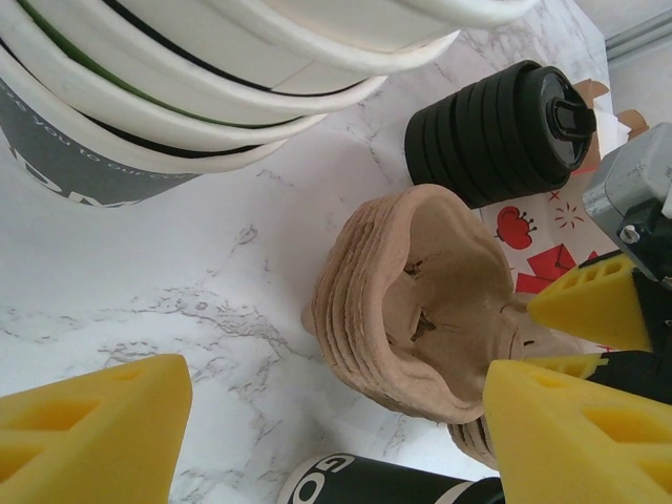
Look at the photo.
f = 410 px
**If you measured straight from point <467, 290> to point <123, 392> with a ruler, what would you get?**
20.5 cm

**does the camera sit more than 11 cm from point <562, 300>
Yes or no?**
Yes

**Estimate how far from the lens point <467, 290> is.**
24.1 cm

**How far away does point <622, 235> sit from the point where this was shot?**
13.3 cm

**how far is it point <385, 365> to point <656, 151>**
11.9 cm

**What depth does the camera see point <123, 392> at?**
7.2 cm

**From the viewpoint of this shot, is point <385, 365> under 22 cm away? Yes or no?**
Yes

